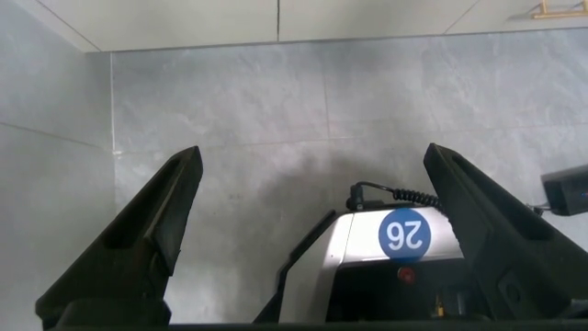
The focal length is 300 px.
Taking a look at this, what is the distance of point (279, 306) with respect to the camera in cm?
52.4

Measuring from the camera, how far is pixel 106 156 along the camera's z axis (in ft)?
2.348

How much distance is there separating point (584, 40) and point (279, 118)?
883 mm

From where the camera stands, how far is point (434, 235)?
20.68 inches

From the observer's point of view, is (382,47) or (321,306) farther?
(382,47)

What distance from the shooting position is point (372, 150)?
78.7 cm

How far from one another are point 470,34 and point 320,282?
77.0 centimetres

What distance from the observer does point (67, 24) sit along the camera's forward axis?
54.6 cm

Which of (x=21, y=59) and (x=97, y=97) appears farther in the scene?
(x=97, y=97)

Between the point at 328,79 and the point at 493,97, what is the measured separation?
1.503 ft

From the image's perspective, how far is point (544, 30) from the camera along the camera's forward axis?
824 mm

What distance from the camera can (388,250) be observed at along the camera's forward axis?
0.517 m

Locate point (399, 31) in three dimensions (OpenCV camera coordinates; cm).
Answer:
(24.6, -31.7, 69.1)

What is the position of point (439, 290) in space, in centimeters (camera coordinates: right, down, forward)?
(25.9, 21.4, 52.4)

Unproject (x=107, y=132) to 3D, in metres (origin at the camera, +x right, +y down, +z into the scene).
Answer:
(-0.450, -0.087, 0.722)

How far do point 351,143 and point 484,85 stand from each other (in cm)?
40.5

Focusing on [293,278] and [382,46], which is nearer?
[293,278]

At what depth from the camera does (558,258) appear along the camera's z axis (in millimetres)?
75

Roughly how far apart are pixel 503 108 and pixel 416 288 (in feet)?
1.951

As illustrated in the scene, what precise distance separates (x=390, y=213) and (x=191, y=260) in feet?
1.643

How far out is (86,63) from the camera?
0.647 metres
